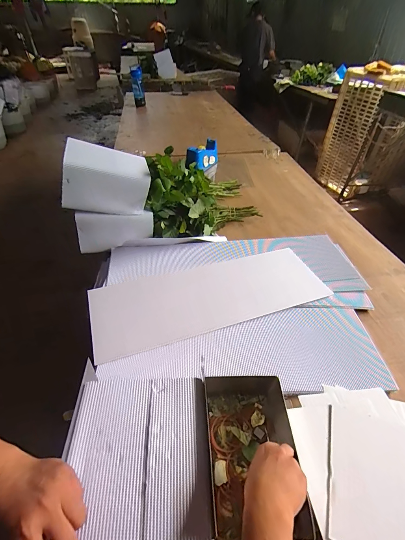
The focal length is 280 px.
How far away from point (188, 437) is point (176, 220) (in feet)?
2.00

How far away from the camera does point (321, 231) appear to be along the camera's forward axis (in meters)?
1.00

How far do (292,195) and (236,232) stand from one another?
0.38 meters

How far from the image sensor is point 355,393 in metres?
0.49

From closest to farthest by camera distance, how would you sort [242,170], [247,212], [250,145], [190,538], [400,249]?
1. [190,538]
2. [247,212]
3. [242,170]
4. [250,145]
5. [400,249]

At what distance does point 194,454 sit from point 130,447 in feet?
0.25

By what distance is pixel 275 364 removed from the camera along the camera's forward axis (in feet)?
2.01

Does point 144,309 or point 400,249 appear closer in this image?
point 144,309

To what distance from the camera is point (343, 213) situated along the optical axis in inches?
42.00

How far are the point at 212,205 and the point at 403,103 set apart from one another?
6.563 feet

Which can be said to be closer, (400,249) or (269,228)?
(269,228)

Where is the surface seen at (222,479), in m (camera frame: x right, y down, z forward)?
(0.030, 0.311, 0.414)

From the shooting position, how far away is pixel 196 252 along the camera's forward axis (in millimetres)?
819

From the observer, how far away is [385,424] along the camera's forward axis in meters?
0.45

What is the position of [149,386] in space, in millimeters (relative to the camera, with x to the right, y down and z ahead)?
(-73, 161, 386)

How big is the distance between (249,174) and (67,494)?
1.28m

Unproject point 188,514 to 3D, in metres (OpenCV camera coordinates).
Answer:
(-0.015, 0.259, 0.295)

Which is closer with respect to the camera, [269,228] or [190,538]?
[190,538]

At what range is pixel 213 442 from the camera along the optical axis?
45.9 centimetres

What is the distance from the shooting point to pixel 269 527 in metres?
0.27

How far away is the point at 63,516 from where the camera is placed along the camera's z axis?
260mm

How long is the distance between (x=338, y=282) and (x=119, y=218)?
2.111ft

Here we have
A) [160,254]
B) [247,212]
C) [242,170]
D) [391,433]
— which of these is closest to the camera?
[391,433]
